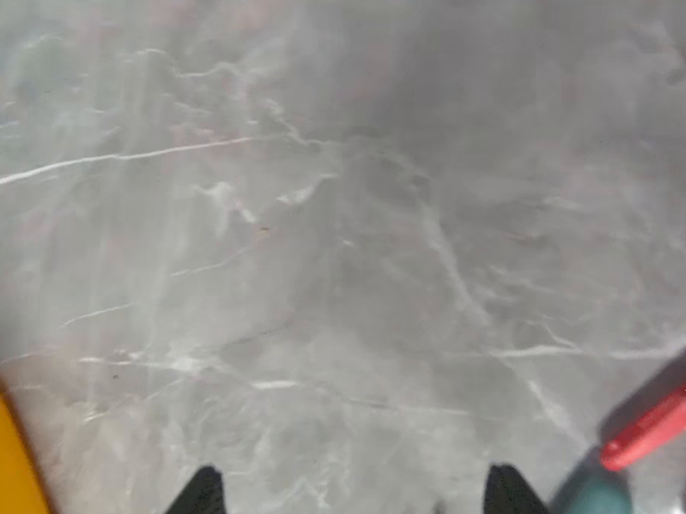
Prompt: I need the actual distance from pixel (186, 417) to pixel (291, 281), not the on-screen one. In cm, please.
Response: About 8.1 centimeters.

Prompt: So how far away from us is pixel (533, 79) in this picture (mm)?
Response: Close to 163 millimeters.

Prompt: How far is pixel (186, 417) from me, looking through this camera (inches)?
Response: Its depth is about 9.3 inches.

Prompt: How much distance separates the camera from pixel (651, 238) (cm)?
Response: It's about 15.3 centimeters away.

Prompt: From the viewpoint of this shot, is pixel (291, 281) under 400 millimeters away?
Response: Yes.

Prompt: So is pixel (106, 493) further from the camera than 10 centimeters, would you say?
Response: Yes.

